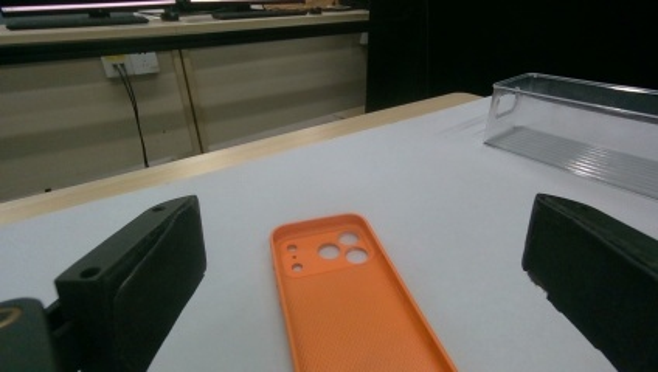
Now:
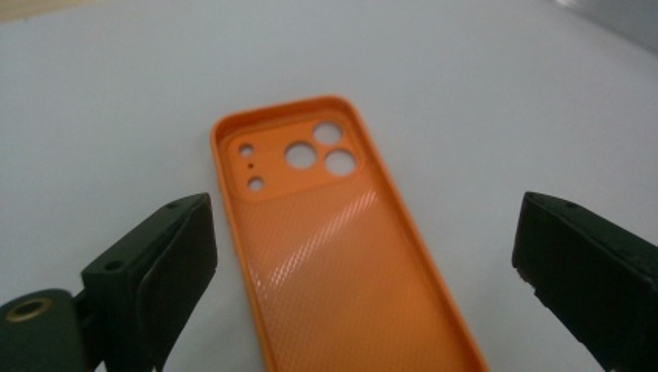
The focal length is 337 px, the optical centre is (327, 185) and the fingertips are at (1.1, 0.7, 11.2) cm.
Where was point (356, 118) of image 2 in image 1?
[367, 227]
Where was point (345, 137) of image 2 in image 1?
[360, 240]
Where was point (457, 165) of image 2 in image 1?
[445, 256]
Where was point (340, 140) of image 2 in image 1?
[357, 242]
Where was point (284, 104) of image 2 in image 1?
[319, 220]
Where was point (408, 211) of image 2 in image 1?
[406, 284]
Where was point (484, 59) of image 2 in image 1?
[468, 190]
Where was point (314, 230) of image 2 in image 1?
[336, 295]
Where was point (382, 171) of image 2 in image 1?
[386, 258]
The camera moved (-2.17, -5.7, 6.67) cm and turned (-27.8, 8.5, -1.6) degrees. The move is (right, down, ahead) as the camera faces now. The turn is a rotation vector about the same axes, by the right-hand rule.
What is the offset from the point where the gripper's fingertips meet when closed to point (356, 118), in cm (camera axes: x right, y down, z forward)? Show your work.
Match in image 1: (367, 227)
Lens distortion: small
Without the rotation = (367, 227) rotated by (27.8, -8.5, 1.6) degrees = (318, 58)
Shift in y = 58 - 118 = -60 px
Pixels from centre = 58 - 185 = -127 px
Depth = (focal length × move down - pixels from centre × move ahead) / shift = (337 × (-5.7) - (-127) × 6.67) / (-60) = (-1920.9 - (-847.09)) / (-60) = -1073.81 / (-60) = 17.9 cm
Right of the camera = (x - centre x) × depth / focal length = (356 - 327) × 17.9 / 337 = 1.5 cm
Down from the camera = (y - centre y) × depth / focal length = (118 - 185) × 17.9 / 337 = -3.6 cm
From the fingertips = (right, down, depth) - fingertips = (1.5, -3.6, 17.9) - (1.1, 0.7, 11.2) = (0.4, -4.3, 6.7) cm
Between the fingers? no
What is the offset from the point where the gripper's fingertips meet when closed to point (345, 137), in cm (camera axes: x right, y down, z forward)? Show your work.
Match in image 1: (360, 240)
Lens distortion: small
Without the rotation = (360, 240) rotated by (27.8, -8.5, 1.6) degrees = (310, 72)
Shift in y = 72 - 137 = -65 px
Pixels from centre = 72 - 185 = -113 px
Depth = (focal length × move down - pixels from centre × move ahead) / shift = (337 × (-5.7) - (-113) × 6.67) / (-65) = (-1920.9 - (-753.71)) / (-65) = -1167.19 / (-65) = 18.0 cm
Right of the camera = (x - centre x) × depth / focal length = (345 - 327) × 18.0 / 337 = 1.0 cm
Down from the camera = (y - centre y) × depth / focal length = (137 - 185) × 18.0 / 337 = -2.6 cm
From the fingertips = (right, down, depth) - fingertips = (1.0, -2.6, 18.0) - (1.1, 0.7, 11.2) = (-0.1, -3.3, 6.8) cm
Between the fingers? no
